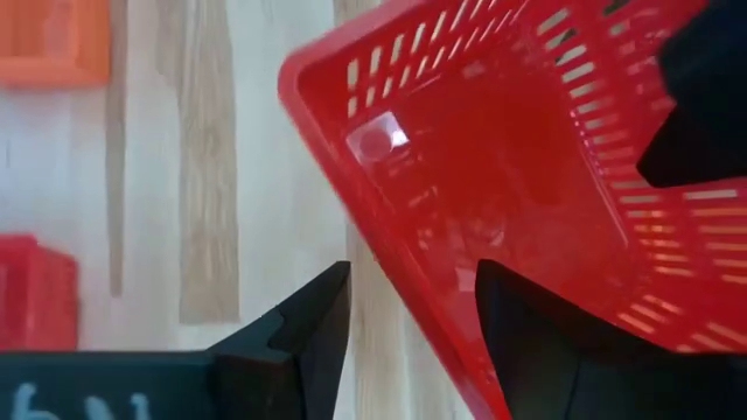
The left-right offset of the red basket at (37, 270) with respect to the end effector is 23.8 cm left.
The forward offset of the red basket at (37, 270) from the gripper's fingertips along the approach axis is 12.3 cm.
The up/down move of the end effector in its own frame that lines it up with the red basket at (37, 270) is 6.9 cm down.
